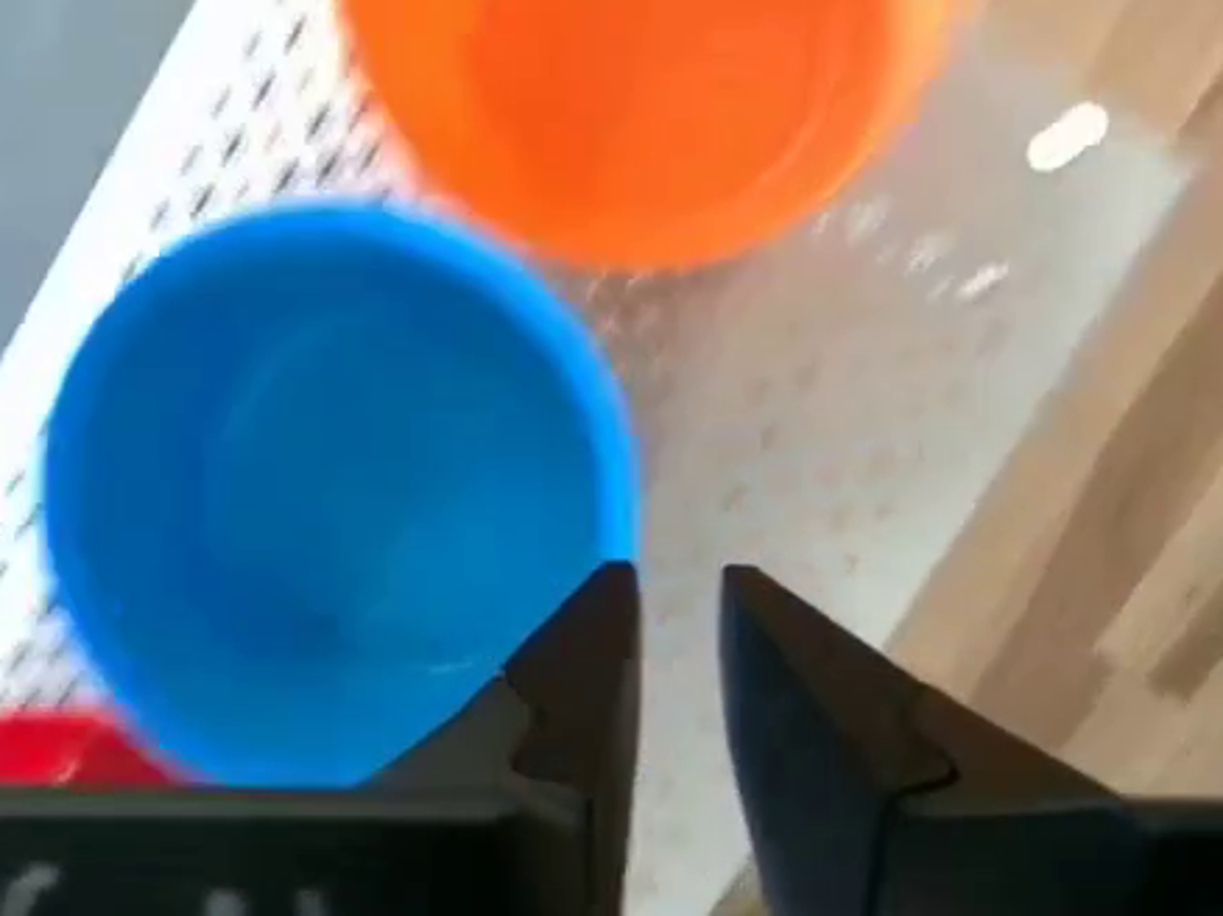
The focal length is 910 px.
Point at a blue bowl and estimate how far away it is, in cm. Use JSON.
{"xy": [342, 478], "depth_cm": 21.9}
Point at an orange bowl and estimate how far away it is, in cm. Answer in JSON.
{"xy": [640, 93], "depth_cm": 21.8}
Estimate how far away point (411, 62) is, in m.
0.196
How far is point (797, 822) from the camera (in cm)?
7.8
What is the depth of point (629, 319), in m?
0.223
